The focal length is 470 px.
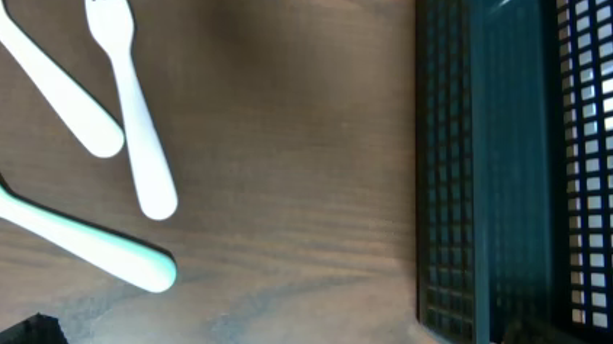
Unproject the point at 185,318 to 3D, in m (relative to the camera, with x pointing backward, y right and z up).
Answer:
(-0.270, -0.071, -0.086)

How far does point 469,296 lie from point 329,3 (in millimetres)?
208

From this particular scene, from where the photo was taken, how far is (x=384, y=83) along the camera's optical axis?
32.7cm

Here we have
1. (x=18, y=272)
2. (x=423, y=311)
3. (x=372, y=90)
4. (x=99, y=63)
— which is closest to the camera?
(x=18, y=272)

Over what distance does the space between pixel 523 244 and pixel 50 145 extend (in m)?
0.31

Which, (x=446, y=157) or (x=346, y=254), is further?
(x=346, y=254)

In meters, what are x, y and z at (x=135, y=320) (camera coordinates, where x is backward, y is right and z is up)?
(-0.263, -0.098, -0.085)

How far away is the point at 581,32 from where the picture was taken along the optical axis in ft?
1.08

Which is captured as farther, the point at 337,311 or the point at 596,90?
the point at 596,90

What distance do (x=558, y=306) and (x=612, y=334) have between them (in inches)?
1.51

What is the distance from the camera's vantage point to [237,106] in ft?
0.98

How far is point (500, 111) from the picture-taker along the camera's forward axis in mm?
343

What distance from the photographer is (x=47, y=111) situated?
267 millimetres

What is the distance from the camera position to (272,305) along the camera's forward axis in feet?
0.94

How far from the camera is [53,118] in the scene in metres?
0.27

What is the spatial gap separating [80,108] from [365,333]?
0.725 feet

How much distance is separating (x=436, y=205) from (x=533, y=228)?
93 millimetres

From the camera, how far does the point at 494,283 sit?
1.060 feet

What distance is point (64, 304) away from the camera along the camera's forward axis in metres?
0.26

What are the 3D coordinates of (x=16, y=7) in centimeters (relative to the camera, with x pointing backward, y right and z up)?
(-27.1, -17.3, 9.8)

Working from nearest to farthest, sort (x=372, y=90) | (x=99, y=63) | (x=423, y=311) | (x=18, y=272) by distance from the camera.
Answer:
1. (x=18, y=272)
2. (x=99, y=63)
3. (x=423, y=311)
4. (x=372, y=90)

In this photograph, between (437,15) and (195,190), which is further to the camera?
(437,15)

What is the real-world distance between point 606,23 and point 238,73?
0.783ft
